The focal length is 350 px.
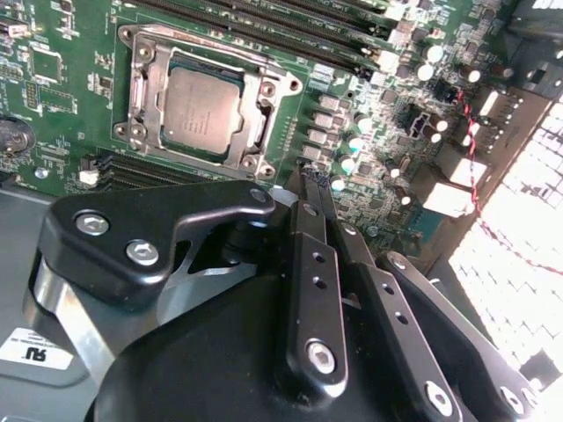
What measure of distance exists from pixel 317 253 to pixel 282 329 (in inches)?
1.18

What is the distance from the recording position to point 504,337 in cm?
15.3

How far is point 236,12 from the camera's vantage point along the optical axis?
0.576 ft

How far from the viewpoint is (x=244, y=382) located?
0.061 meters

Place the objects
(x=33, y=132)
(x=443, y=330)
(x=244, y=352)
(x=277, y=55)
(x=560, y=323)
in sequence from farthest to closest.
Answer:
(x=33, y=132), (x=277, y=55), (x=560, y=323), (x=443, y=330), (x=244, y=352)

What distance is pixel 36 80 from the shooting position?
20.2cm

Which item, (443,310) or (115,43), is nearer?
(443,310)

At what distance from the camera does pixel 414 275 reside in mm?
115

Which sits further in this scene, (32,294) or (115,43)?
(115,43)

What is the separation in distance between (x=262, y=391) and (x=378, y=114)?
0.177m

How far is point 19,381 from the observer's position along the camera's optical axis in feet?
0.469

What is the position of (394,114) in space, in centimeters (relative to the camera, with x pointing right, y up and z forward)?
(6.6, 5.5, 20.2)

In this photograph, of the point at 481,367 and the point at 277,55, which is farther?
the point at 277,55

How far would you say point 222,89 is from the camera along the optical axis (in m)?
0.191

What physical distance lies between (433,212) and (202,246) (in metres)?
0.169

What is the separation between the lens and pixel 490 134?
19.1 centimetres

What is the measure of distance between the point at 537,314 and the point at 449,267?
0.213 ft

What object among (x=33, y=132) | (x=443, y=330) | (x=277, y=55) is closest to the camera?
(x=443, y=330)

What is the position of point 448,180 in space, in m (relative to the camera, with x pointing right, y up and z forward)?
(0.094, 0.016, 0.195)

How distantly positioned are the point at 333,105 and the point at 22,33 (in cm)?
17.3

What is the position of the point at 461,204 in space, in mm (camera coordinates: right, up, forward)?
(103, 3, 196)

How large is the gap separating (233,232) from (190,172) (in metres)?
0.131

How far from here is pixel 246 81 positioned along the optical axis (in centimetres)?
18.8
